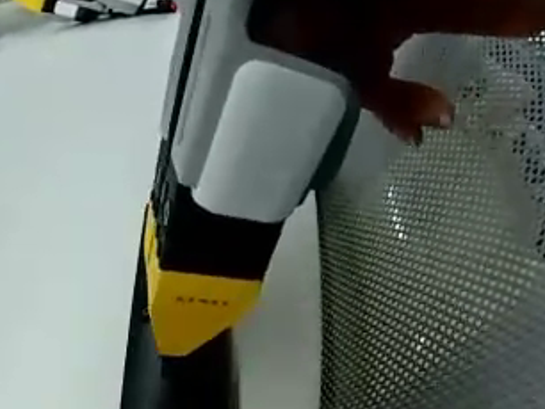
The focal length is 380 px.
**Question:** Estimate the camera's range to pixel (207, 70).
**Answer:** Approximately 5.3 centimetres

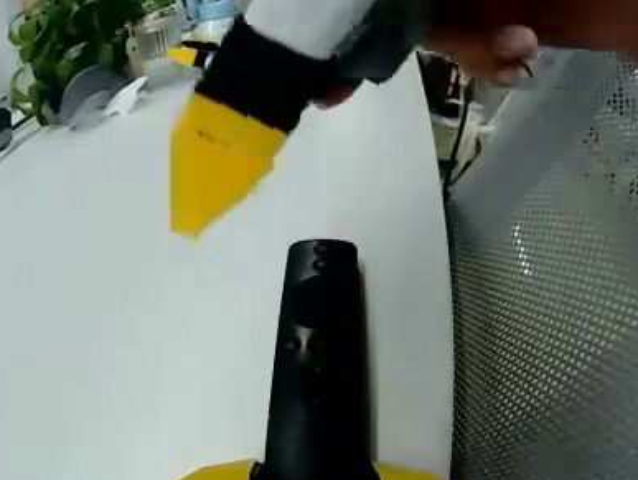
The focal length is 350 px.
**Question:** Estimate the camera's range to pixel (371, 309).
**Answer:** Approximately 17.2 centimetres

